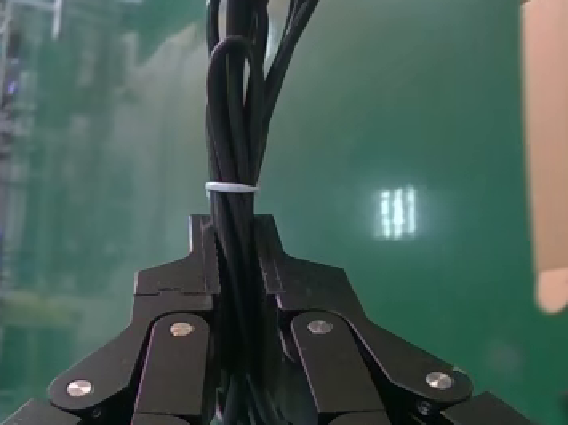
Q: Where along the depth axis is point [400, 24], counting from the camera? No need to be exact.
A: 28 in
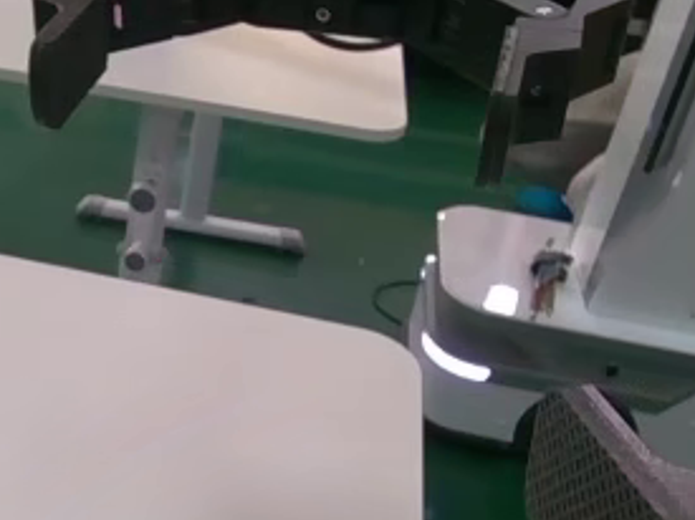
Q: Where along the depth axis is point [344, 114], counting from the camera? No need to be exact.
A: 55 in
